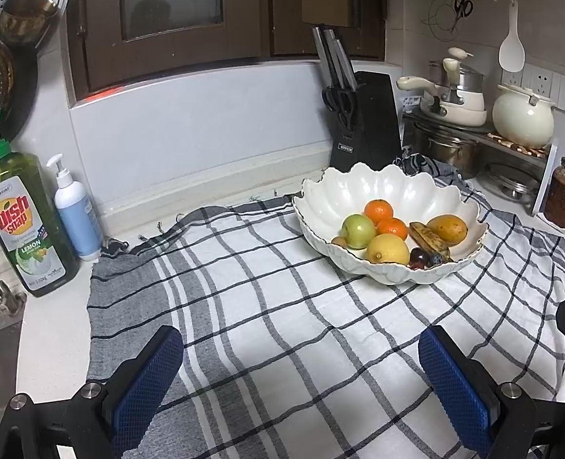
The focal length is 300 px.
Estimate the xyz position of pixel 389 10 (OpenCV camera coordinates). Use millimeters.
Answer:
(284, -616, 633)

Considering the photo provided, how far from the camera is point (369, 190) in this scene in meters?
0.516

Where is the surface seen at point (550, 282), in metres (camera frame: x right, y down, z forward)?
(0.424, 0.079, 0.328)

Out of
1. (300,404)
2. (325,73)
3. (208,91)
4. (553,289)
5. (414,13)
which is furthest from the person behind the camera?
(414,13)

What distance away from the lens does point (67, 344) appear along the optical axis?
0.298m

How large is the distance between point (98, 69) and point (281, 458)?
0.626 m

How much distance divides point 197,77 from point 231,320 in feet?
1.350

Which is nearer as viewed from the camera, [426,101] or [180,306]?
[180,306]

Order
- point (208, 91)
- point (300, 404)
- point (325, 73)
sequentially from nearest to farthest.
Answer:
point (300, 404)
point (208, 91)
point (325, 73)

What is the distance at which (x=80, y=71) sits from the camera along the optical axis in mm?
397

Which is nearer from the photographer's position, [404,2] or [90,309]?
[90,309]

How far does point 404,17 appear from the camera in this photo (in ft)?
1.996

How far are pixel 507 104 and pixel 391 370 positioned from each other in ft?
2.007

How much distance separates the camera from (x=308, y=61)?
0.579 meters

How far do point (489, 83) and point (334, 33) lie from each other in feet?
1.626

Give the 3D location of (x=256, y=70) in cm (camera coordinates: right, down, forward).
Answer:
(-5.3, -30.7, 52.1)

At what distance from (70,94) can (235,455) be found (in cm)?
56.5

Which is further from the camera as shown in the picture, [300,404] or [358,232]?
[358,232]

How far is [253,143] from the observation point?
1.958 feet

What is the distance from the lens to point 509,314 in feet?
0.970

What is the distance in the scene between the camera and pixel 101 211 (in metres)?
0.489

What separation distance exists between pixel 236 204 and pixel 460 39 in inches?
29.37

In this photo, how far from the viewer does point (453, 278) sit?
1.197 ft
